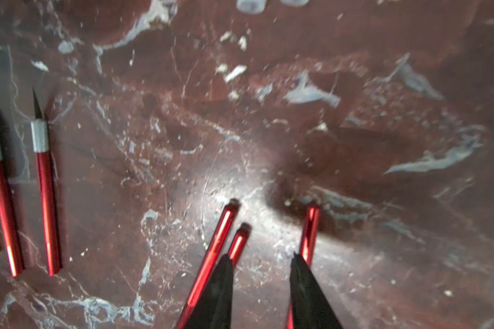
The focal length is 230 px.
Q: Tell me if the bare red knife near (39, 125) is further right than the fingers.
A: No
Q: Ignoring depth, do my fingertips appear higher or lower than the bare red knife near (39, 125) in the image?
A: In the image, the fingertips appear lower than the bare red knife near (39, 125).
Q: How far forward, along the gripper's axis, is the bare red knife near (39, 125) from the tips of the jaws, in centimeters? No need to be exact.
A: The bare red knife near (39, 125) is 8 centimeters ahead.
